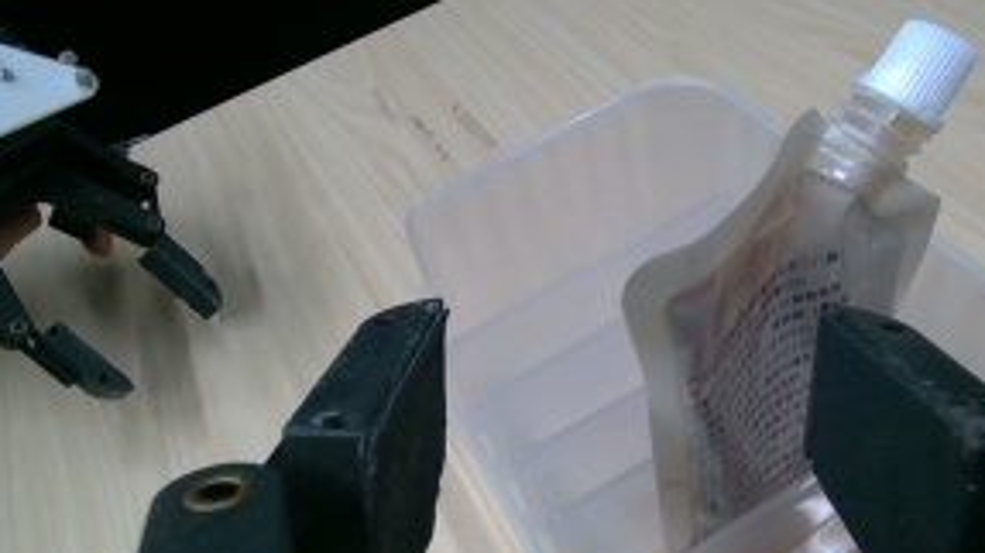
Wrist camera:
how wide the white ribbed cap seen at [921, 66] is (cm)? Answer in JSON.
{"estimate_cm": 1.5}
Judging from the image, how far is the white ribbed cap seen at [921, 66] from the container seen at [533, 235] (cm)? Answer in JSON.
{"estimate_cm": 16.3}
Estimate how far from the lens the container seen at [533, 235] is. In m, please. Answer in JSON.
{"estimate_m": 0.288}
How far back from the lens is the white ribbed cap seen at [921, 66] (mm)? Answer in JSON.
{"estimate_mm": 150}
